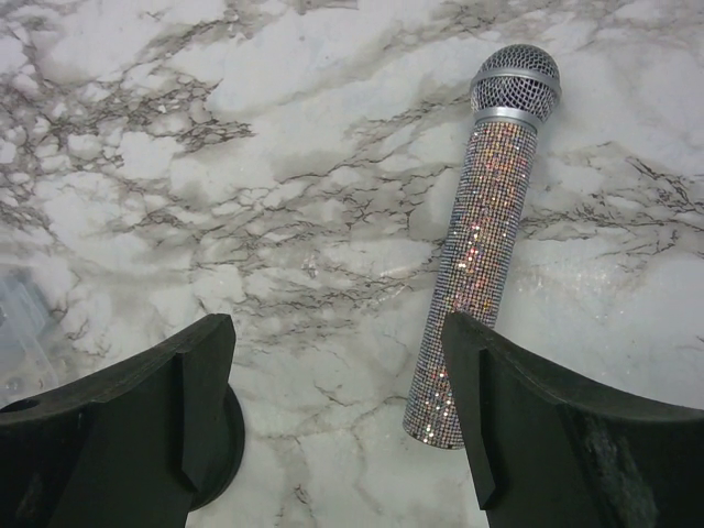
The round-based stand @ column 228, row 453 would vanish from the frame earliest under a pan in which direction, right or left? Right.
Could the gripper sweep through the whole right half of the photo and hit the rhinestone microphone? Yes.
To move the rhinestone microphone to the centre of the picture, should it be slid left or right? Left.
